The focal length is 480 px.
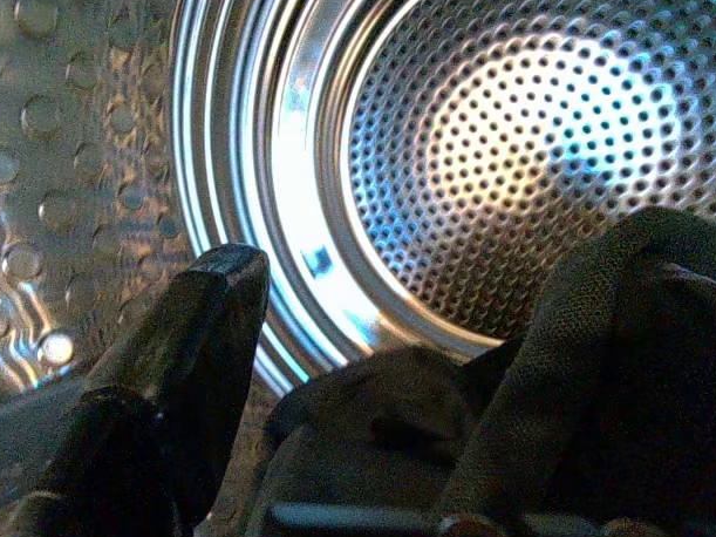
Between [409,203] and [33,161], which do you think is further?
[409,203]

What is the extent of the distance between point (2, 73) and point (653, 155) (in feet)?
1.486

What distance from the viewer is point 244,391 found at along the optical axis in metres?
0.091

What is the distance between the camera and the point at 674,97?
0.357m

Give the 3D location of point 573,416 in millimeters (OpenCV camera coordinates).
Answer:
(38, 26, 83)

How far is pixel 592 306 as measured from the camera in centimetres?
8.7

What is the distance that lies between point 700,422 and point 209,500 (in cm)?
7.6

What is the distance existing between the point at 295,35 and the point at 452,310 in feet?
0.942

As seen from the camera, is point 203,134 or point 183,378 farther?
point 203,134

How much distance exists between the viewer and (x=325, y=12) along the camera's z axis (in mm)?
401

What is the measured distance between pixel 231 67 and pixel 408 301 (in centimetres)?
27.0

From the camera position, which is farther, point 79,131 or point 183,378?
point 79,131

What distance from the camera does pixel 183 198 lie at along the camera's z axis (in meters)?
0.430

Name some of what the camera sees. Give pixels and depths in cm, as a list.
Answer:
- steel drum (509, 155): 41.5 cm

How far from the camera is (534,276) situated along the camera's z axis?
1.392 feet

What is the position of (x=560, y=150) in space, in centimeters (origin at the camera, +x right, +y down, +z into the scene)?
(16.9, -9.8, 39.5)

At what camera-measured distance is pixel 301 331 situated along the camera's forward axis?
463 mm

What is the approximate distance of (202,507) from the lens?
0.232 feet
